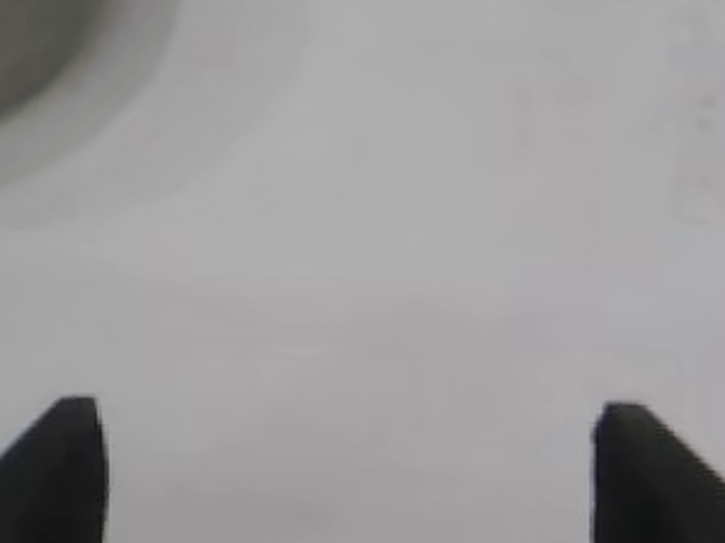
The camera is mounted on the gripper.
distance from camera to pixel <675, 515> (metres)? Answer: 0.099 m
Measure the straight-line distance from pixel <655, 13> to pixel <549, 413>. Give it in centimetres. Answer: 14.3 cm
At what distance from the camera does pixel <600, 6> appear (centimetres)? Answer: 37.3 cm
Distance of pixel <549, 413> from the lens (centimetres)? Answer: 29.2 cm
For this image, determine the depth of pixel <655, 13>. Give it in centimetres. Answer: 37.0 cm
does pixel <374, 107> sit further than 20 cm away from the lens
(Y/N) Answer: Y
